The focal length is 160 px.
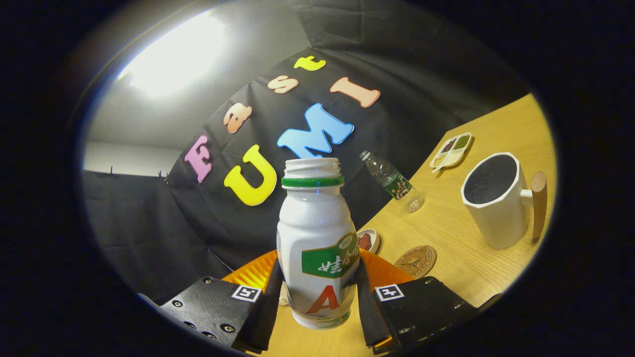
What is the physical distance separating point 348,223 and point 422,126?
0.898 m

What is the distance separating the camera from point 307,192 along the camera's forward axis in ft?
0.287

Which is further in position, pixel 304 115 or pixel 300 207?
pixel 304 115

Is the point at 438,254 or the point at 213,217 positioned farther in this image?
the point at 213,217

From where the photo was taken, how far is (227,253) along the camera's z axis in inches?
30.19

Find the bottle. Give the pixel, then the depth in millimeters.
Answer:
[318,242], 82 millimeters

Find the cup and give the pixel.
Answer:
(496, 199)

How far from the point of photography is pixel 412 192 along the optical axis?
1.153 feet

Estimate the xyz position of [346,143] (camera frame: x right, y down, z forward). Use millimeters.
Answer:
(123, -240, 794)

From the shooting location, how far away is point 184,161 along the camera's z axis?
92.2 cm

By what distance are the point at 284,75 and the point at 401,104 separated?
0.809 m

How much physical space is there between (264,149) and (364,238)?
0.745 m

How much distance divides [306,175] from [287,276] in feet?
0.244

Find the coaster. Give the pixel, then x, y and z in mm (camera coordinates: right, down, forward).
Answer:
[416, 261], at (147, 137, 194)

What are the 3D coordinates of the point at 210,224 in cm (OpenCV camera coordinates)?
(-67.2, 27.4, 78.8)

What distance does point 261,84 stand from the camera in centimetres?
89.6

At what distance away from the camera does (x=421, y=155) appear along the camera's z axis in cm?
72.2

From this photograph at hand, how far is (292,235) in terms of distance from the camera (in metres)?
0.085

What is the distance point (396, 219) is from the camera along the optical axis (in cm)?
41.5

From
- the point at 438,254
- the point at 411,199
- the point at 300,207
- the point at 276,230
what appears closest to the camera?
the point at 300,207
